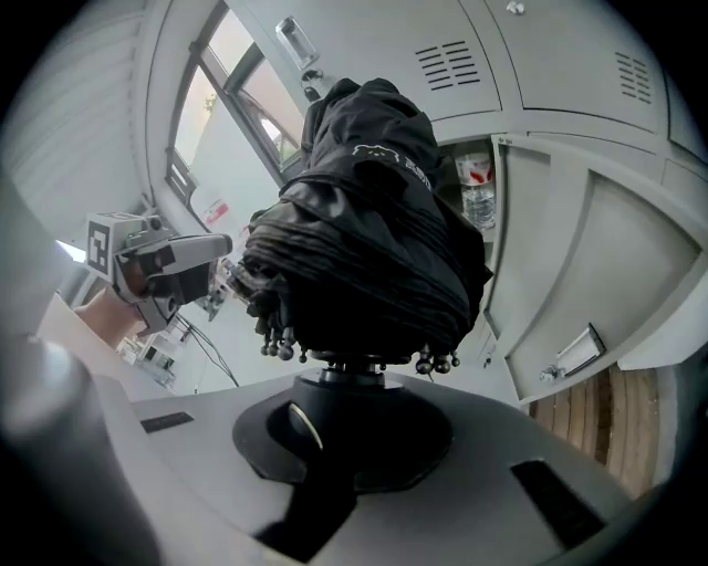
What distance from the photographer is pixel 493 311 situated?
0.353 metres

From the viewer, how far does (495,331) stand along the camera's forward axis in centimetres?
35.1

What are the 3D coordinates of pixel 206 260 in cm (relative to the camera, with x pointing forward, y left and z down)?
(14.6, 16.0, -2.3)

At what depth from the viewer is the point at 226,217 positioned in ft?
3.184

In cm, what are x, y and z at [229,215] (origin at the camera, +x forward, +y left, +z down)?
(97.6, 88.0, -47.3)

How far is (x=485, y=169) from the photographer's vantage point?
0.758 feet

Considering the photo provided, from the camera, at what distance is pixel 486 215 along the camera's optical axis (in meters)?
0.293

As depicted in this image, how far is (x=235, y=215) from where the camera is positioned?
3.333 feet

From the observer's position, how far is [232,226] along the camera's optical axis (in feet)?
3.358

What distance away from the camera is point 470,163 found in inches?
9.31

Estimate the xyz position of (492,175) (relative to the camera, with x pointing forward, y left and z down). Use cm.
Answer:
(23.4, -26.7, -20.6)

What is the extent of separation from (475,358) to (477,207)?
0.684 metres

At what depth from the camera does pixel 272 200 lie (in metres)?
1.391
